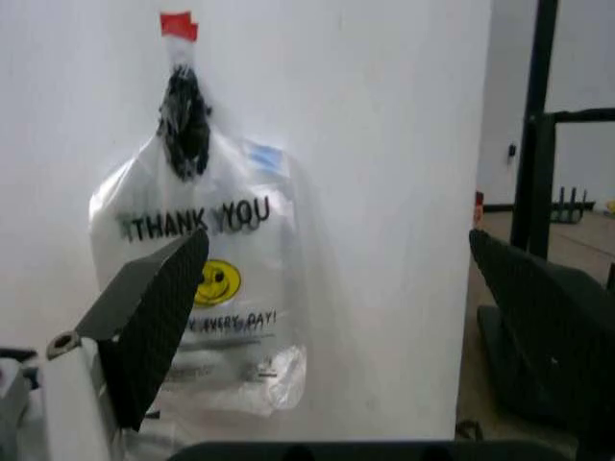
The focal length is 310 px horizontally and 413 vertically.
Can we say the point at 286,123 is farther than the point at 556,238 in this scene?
No

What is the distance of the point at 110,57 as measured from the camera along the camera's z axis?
0.505 metres

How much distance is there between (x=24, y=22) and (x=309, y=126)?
0.473 meters

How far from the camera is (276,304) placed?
0.530 m

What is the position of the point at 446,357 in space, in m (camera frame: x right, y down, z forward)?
(0.281, 0.184, 0.620)

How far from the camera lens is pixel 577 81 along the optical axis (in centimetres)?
256.1

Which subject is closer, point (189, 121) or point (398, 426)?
point (189, 121)

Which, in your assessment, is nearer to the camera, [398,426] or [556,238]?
[398,426]

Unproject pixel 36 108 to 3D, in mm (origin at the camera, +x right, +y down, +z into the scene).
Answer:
(-451, -160, 518)

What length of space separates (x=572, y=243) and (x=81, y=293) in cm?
267.5

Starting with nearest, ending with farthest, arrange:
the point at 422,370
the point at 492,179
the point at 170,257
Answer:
the point at 170,257 < the point at 422,370 < the point at 492,179

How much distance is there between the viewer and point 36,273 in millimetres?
569

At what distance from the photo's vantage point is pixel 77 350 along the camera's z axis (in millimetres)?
69

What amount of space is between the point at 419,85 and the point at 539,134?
1.797 feet

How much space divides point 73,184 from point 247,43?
356 mm

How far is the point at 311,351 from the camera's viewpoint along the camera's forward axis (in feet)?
1.995

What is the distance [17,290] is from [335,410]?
63.0 cm

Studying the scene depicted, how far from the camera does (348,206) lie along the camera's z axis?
22.03 inches

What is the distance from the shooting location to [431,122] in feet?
1.764

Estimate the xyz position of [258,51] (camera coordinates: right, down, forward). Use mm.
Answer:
(-77, -225, 509)

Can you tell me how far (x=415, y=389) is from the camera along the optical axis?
631 mm

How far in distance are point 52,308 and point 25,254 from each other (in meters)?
0.086

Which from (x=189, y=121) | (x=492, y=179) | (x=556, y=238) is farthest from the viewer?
(x=492, y=179)
